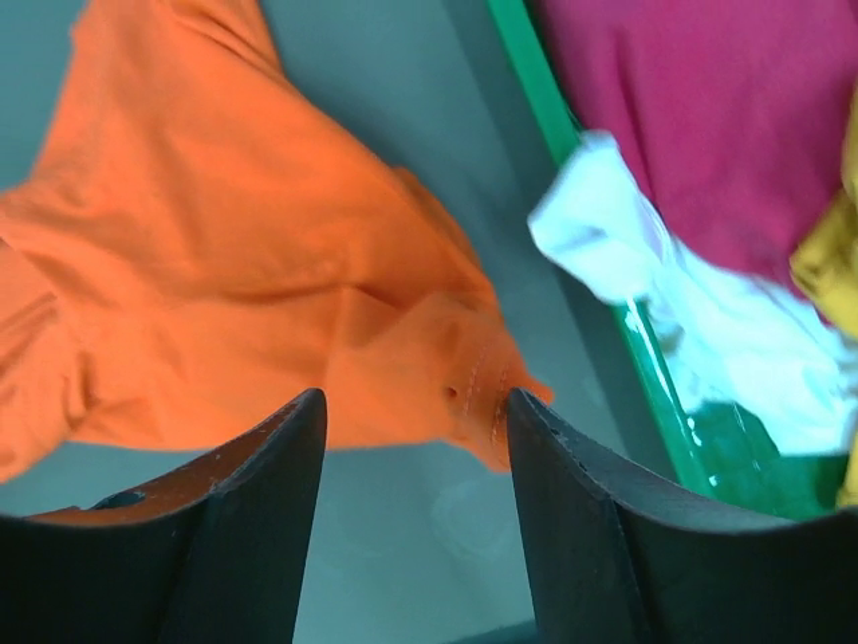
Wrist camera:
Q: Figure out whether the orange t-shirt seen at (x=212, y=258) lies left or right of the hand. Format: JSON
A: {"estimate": "left"}
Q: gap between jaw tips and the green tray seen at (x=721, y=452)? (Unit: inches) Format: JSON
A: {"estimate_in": 8.1}
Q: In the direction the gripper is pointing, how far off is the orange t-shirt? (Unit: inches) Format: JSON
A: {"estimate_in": 4.5}
